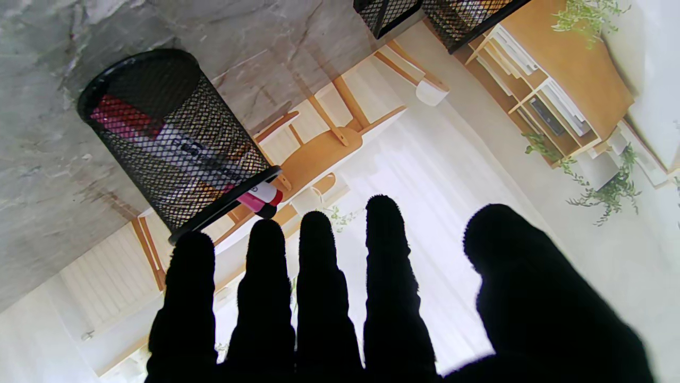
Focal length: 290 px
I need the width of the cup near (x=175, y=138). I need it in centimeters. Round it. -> Maybe 10 cm.
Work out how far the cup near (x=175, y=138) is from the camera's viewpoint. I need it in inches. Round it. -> It's about 7 in away.
